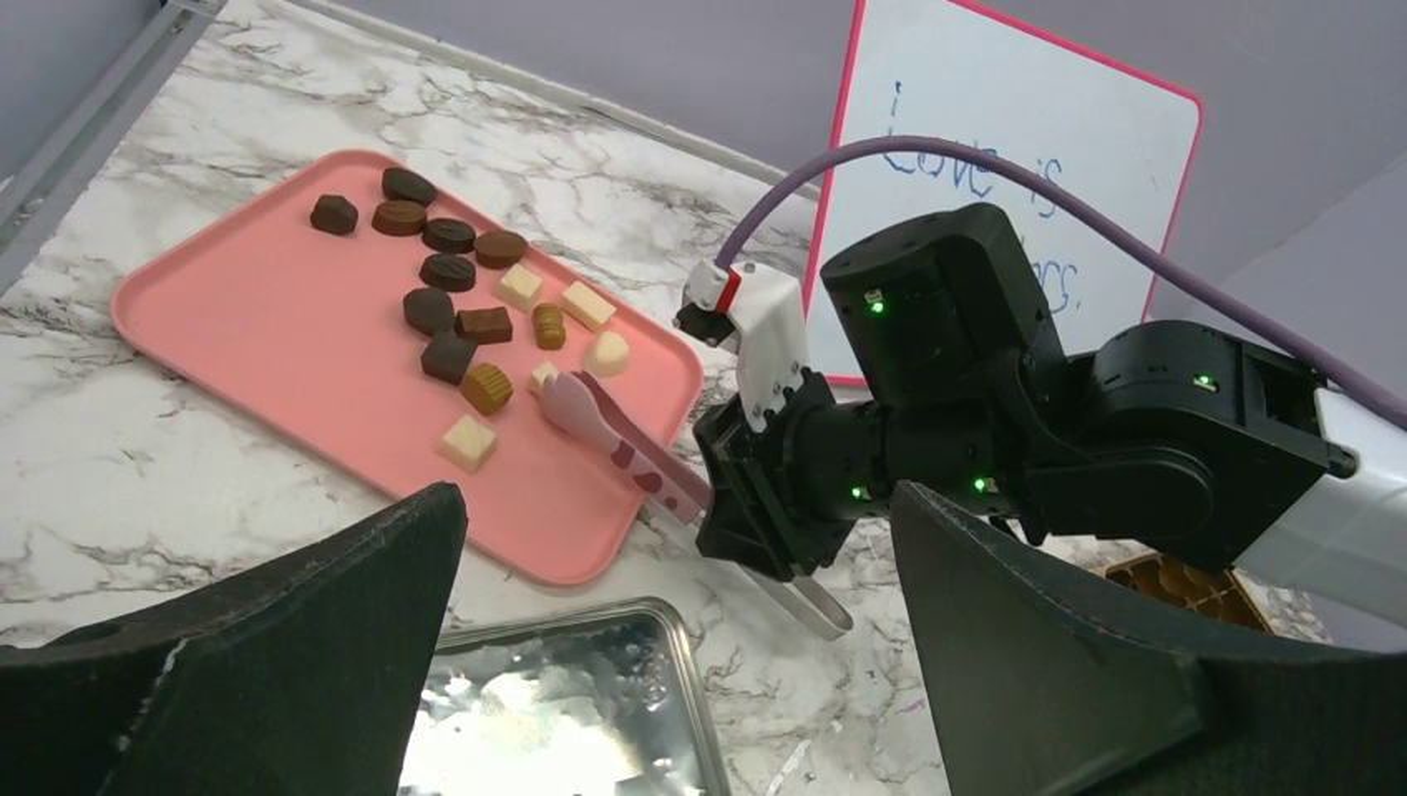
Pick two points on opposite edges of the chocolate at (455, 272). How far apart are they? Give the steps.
Actual size ≈ 3.5 cm
Edges: (420, 272), (475, 272)
Apparent size = 475 - 420 = 55 px
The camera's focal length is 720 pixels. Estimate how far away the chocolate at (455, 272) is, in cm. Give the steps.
Distance from the camera = focal length × actual size / apparent size = 720 × 3.5 / 55 = 45.8 cm
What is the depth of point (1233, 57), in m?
0.692
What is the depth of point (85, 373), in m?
0.361
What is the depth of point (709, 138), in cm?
74.7
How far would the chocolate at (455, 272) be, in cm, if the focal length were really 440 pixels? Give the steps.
Distance from the camera = focal length × actual size / apparent size = 440 × 3.5 / 55 = 28.0 cm
